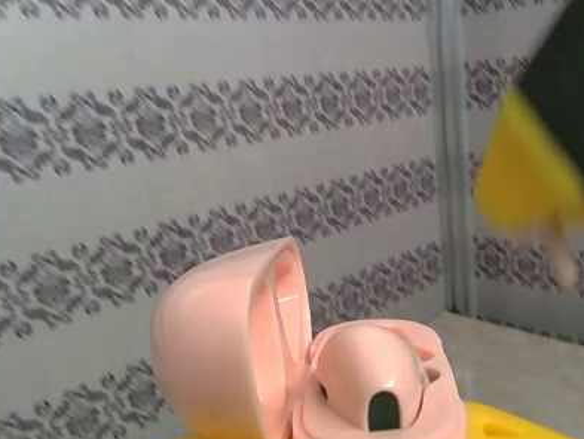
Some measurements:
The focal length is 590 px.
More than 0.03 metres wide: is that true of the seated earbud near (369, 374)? no
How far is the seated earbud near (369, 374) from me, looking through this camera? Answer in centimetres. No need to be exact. 7 centimetres
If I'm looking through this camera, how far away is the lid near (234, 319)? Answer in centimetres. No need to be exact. 6 centimetres
